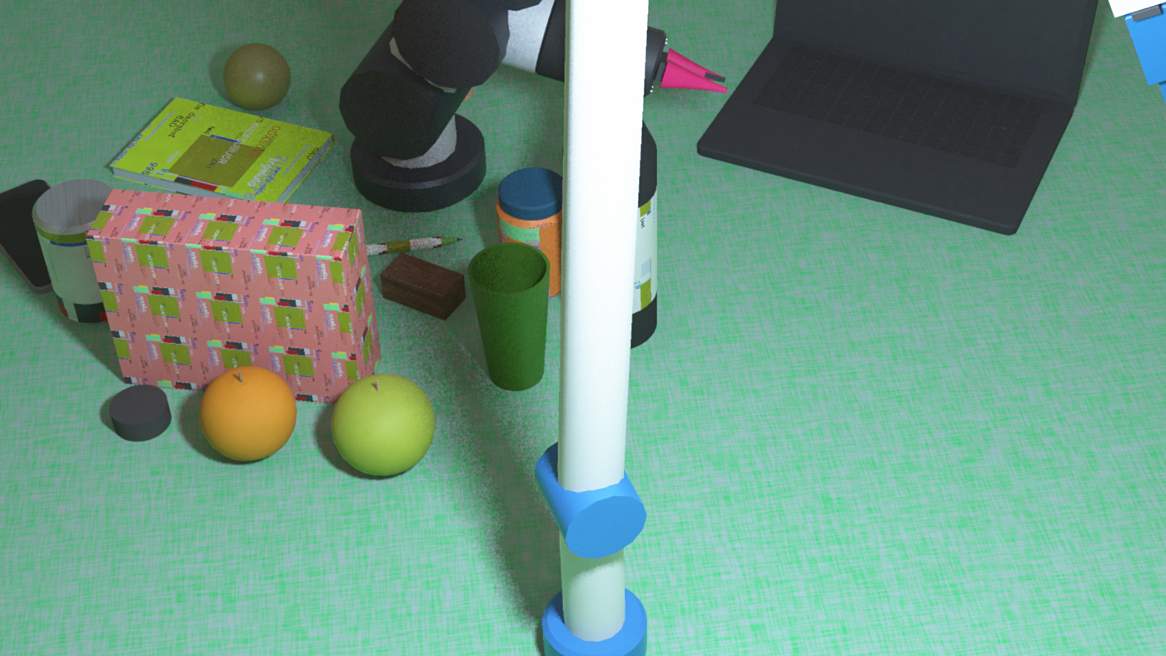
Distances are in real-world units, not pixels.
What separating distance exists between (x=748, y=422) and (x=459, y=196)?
0.387 m

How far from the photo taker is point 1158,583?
4.523ft

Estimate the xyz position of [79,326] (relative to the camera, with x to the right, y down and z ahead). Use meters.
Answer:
(-0.442, -0.001, 1.626)

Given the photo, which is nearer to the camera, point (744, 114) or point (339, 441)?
point (339, 441)

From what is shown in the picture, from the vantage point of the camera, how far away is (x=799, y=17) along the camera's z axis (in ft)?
6.204

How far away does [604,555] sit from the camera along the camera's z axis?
1.236 metres

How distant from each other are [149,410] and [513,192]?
0.353 meters

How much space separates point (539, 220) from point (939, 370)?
360mm

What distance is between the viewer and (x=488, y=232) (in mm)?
1707

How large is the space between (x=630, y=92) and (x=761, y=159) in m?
0.764

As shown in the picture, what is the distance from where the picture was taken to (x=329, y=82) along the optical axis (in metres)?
1.895

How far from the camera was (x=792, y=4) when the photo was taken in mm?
1888

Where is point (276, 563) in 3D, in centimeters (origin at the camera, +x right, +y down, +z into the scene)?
(-23.5, 18.0, 141.8)

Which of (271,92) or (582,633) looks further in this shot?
(271,92)

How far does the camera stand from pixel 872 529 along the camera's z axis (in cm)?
142.7

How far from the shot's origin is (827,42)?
6.207ft

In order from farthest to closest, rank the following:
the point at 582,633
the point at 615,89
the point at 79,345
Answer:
the point at 79,345 → the point at 582,633 → the point at 615,89

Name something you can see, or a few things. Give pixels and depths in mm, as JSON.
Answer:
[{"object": "cap", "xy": [140, 413], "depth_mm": 1515}, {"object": "cup", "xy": [511, 313], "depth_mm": 1481}]
